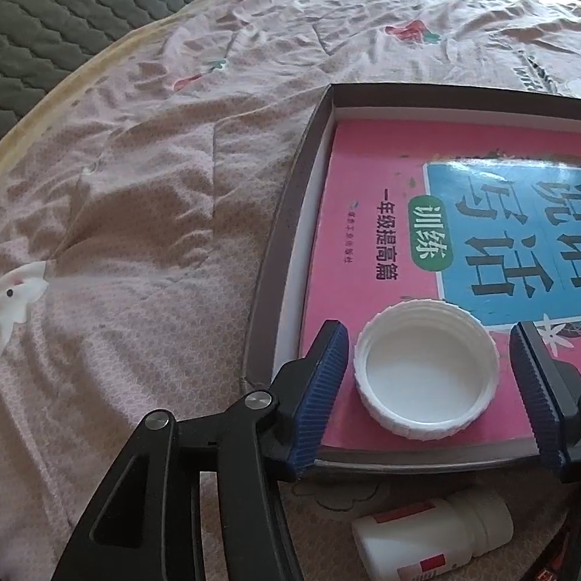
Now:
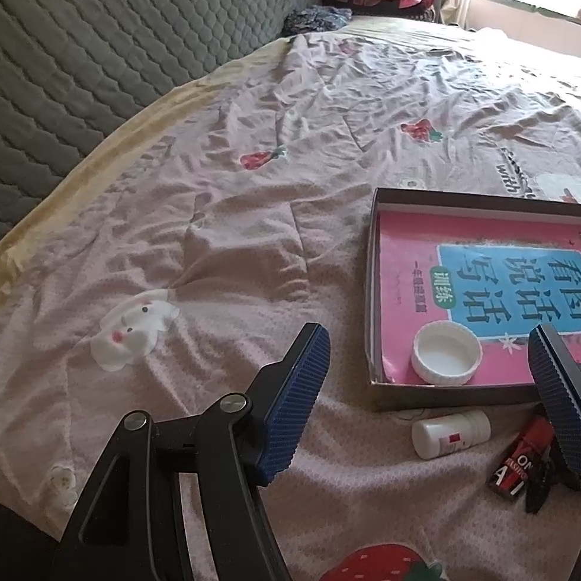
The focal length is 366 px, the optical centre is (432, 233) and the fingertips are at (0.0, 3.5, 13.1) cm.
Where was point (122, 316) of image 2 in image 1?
out of view
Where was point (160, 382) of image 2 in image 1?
[5, 400]
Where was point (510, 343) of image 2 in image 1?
[554, 336]
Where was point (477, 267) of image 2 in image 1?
[490, 196]
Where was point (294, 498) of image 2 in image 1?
out of view
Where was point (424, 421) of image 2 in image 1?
[369, 527]
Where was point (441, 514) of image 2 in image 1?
out of view
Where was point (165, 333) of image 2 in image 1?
[22, 325]
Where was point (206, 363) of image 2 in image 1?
[55, 374]
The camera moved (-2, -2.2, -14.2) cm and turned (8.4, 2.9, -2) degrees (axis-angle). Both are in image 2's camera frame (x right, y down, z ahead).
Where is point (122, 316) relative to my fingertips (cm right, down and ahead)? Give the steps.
In image 1: out of view, so can't triangulate
Estimated depth ≈ 20.6 cm
Right of the camera ≈ -24.5 cm
Down from the camera ≈ 6.5 cm
From the fingertips = (right, down, depth) − fingertips = (-24.5, 6.5, 20.6) − (0.0, 3.5, 13.1) = (-24.5, 3.0, 7.5) cm
If I closed now, would that point be between the fingertips? no
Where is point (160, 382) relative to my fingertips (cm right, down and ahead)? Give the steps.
In image 1: (5, 400)
Lens distortion: too large to triangulate
Estimated depth ≈ 18.2 cm
Right of the camera ≈ -18.4 cm
Down from the camera ≈ 10.1 cm
From the fingertips = (right, down, depth) − fingertips = (-18.4, 10.1, 18.2) − (0.0, 3.5, 13.1) = (-18.4, 6.6, 5.1) cm
If I closed now, would that point be between the fingertips? no
